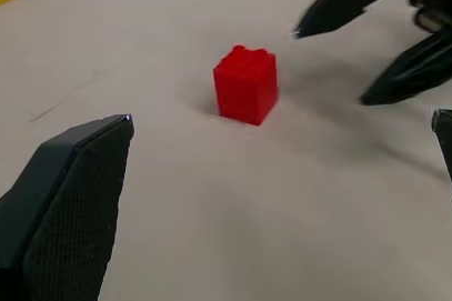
**Question:** Could a parallel gripper set to 7 centimetres close around the red cube @ (247, 76)?
**Answer:** Yes.

